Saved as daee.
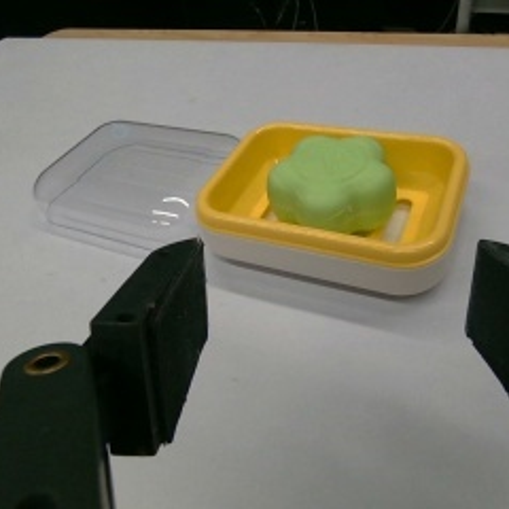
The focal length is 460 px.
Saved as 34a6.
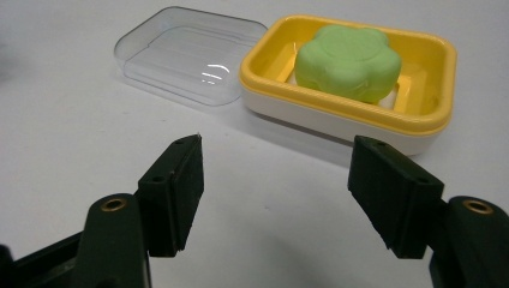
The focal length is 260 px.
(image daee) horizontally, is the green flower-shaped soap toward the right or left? right
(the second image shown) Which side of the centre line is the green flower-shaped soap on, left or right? right
